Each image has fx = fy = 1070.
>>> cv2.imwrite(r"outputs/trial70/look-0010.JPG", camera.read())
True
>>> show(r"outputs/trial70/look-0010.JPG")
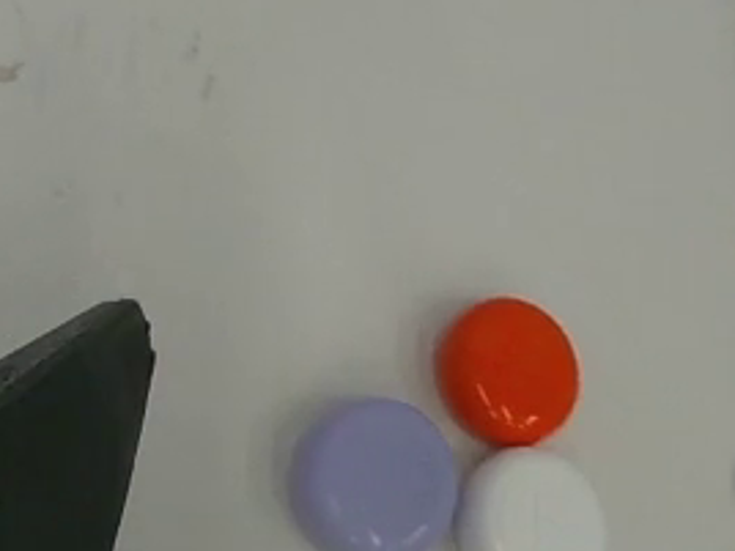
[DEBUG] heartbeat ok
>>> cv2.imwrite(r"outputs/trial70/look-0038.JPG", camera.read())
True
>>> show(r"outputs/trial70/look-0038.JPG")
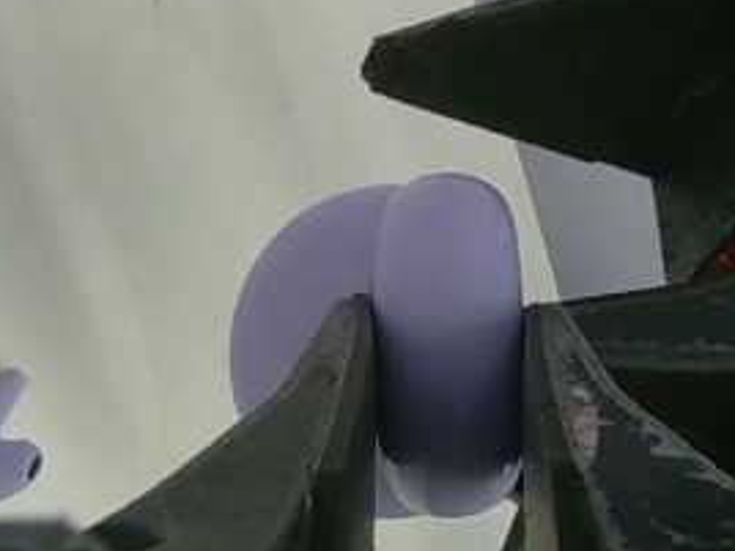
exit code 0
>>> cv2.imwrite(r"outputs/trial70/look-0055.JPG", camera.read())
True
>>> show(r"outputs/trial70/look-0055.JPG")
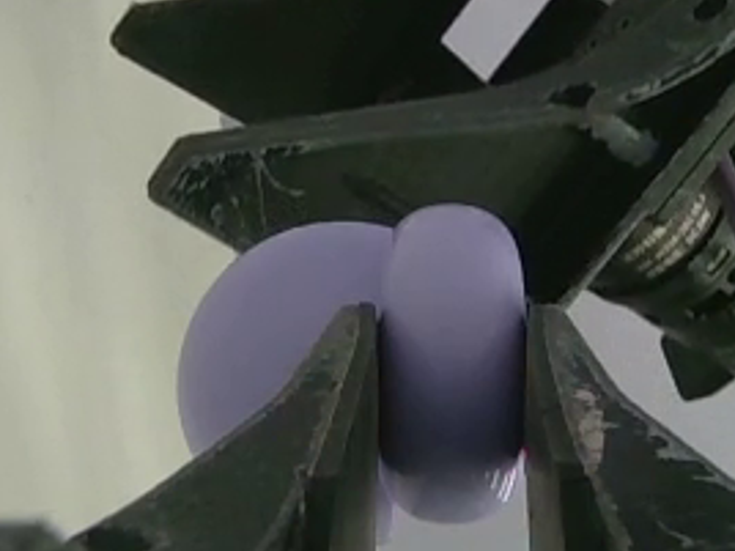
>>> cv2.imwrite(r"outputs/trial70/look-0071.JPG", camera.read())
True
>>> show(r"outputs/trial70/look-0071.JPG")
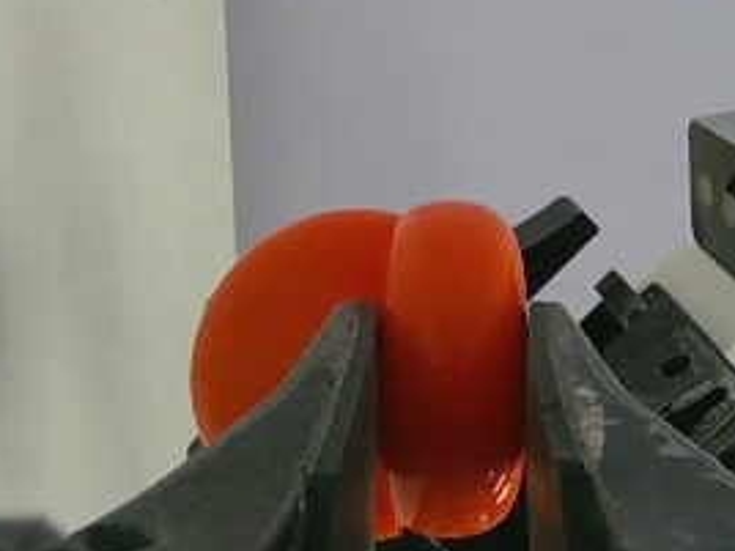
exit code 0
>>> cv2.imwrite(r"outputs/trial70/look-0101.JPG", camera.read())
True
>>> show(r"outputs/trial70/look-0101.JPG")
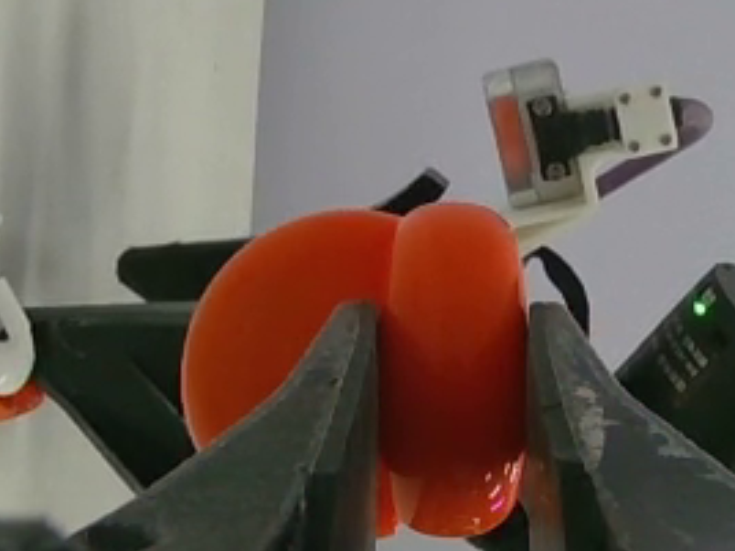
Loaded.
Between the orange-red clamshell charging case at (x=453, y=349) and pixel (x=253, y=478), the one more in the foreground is pixel (x=253, y=478).
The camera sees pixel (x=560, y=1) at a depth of 88 centimetres.
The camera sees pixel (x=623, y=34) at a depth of 88 centimetres.
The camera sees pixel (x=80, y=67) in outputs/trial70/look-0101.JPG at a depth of 38 centimetres.
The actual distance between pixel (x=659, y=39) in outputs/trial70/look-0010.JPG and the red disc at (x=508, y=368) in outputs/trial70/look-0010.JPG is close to 20 centimetres.
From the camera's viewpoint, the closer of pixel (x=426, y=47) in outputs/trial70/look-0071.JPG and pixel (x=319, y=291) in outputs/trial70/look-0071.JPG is pixel (x=319, y=291) in outputs/trial70/look-0071.JPG.
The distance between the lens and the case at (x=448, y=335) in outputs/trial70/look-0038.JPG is 14 centimetres.
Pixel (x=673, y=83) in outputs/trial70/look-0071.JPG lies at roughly 82 centimetres from the camera.
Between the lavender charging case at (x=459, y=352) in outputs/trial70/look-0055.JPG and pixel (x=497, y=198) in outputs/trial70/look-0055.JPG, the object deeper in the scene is pixel (x=497, y=198) in outputs/trial70/look-0055.JPG.
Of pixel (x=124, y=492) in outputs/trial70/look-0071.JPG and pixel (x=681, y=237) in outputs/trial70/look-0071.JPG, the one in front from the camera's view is pixel (x=124, y=492) in outputs/trial70/look-0071.JPG.
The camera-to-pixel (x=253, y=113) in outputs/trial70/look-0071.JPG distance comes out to 84 centimetres.
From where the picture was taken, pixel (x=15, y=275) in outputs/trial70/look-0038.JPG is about 28 centimetres away.
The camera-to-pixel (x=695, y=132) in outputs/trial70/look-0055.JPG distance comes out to 20 centimetres.
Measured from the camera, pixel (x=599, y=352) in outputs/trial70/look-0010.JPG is 38 centimetres away.
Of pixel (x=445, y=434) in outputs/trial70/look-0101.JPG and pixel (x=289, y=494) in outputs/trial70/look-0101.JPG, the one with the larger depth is pixel (x=445, y=434) in outputs/trial70/look-0101.JPG.
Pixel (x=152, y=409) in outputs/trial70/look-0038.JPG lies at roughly 32 centimetres from the camera.
